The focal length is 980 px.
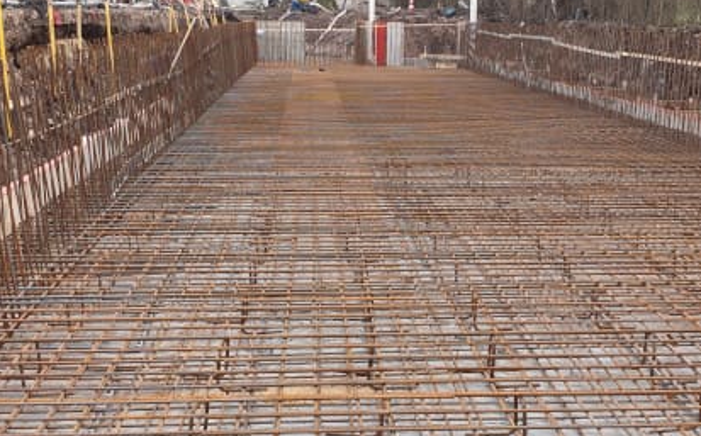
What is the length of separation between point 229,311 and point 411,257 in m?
0.95

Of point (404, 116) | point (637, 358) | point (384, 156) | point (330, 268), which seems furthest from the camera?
point (404, 116)

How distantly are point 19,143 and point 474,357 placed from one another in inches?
86.1

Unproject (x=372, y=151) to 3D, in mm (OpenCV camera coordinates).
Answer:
(156, -469, 7018)

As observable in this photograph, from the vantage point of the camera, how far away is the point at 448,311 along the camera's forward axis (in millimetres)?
3540

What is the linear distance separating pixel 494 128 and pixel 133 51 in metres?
3.27

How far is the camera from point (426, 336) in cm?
324

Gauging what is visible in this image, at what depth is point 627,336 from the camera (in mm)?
3383

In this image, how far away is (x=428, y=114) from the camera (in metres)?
9.16

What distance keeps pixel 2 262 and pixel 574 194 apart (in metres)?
3.11

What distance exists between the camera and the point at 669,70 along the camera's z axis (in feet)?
26.7

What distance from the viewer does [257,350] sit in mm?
3170

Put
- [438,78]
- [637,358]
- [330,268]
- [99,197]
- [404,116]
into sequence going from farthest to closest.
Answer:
[438,78], [404,116], [99,197], [330,268], [637,358]

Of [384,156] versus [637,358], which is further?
[384,156]

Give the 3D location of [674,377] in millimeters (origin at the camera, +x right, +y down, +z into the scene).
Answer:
(967, 476, 2931)

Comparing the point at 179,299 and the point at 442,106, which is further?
the point at 442,106

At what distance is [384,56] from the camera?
19.3 meters

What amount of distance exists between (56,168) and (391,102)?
6.10m

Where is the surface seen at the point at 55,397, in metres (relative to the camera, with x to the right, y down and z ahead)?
(-0.87, 0.53, 2.86)

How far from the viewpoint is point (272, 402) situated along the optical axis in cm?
273

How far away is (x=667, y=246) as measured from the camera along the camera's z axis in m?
4.36

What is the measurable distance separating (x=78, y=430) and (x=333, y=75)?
12924mm

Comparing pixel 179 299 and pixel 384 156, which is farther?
pixel 384 156
